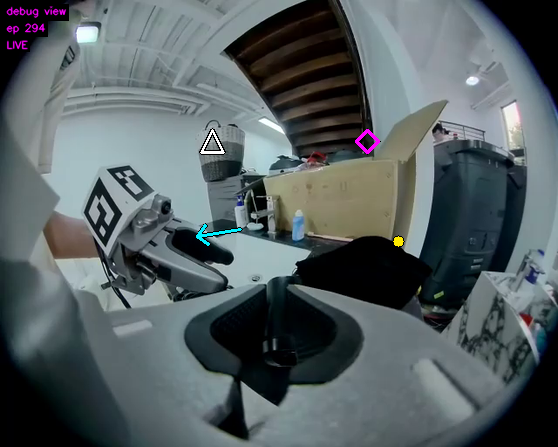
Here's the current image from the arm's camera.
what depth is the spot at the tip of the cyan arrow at 0.18 m
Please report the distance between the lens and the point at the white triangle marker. 0.85 m
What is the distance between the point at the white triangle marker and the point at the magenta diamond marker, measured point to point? 2.13 m
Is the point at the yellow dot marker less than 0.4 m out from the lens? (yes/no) No
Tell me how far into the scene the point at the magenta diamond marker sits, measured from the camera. 1.62 m
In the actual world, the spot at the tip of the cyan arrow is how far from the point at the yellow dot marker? 0.84 m
